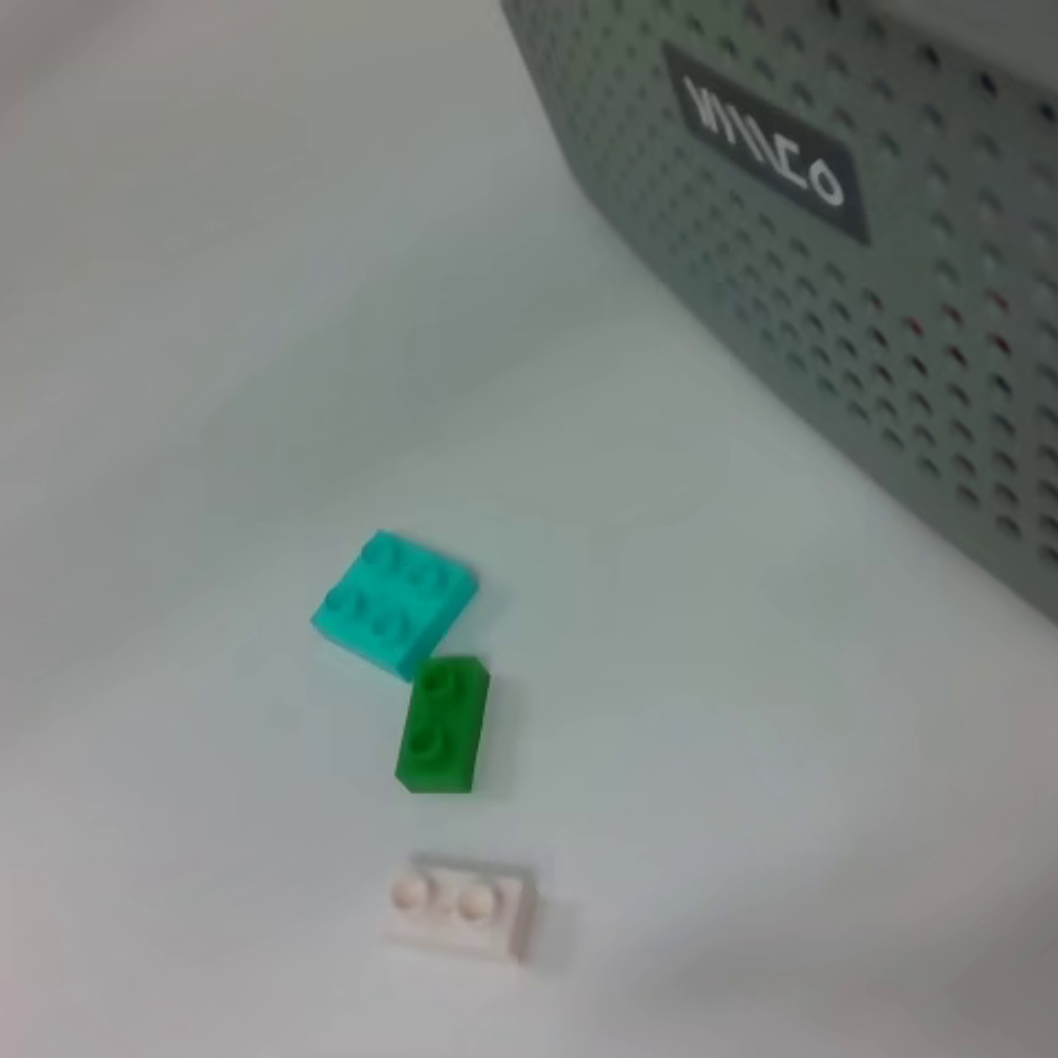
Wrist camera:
- closer to viewer the green block near (435, 754) vs the grey-green storage bin near (891, 192): The grey-green storage bin.
- longest side of the white block near (450, 909): 3 cm.
- the green block near (435, 754) est. width: 2 cm.
- longest extent of the green block near (435, 754): 3 cm.
- camera-nearest of the blue block near (400, 596) and the white block near (450, 909): The white block.
